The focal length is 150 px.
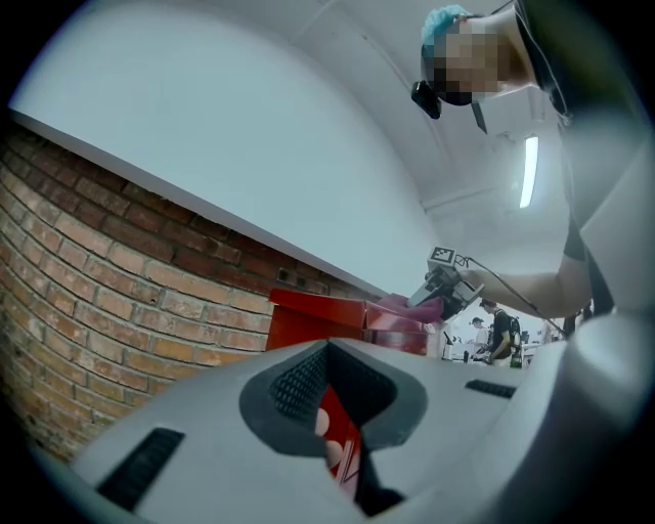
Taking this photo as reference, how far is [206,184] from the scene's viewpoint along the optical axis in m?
0.262

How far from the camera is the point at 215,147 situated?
10.86 inches

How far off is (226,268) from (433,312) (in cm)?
53.4

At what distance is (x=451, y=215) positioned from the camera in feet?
6.421

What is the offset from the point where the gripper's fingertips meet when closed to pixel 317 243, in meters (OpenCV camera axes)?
(-0.040, -0.112, 0.356)

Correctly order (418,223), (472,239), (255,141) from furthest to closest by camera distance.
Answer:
(472,239), (418,223), (255,141)

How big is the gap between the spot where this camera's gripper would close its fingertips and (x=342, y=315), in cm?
2.6

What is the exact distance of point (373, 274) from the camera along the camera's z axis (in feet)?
2.184

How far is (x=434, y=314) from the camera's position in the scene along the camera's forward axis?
284 mm

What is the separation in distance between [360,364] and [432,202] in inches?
91.86

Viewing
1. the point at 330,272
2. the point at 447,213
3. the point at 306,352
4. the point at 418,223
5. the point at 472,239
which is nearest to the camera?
the point at 306,352

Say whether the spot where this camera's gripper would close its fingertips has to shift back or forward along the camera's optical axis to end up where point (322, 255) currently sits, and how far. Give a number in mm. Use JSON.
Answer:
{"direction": "forward", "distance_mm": 363}

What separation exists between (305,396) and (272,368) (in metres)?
0.031

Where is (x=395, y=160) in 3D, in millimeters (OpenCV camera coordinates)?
(714, -1086, 1392)

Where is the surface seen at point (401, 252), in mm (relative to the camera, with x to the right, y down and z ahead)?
(489, -66, 972)

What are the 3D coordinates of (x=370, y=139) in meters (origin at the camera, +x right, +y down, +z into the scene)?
(0.336, -0.969, 1.009)

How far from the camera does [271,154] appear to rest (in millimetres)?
389

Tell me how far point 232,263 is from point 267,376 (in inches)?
16.97

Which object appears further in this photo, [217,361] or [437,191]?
[437,191]

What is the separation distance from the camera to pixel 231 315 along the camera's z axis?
0.382 metres

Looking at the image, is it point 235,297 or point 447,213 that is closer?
point 235,297

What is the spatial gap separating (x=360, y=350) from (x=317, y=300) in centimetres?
8.6

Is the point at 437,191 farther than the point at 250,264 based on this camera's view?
Yes

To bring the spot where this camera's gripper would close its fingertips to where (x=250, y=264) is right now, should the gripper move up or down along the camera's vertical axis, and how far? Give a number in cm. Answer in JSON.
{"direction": "up", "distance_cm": 4.6}

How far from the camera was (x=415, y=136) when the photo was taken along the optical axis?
1.328m

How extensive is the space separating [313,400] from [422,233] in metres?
1.804

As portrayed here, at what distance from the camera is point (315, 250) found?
0.455m
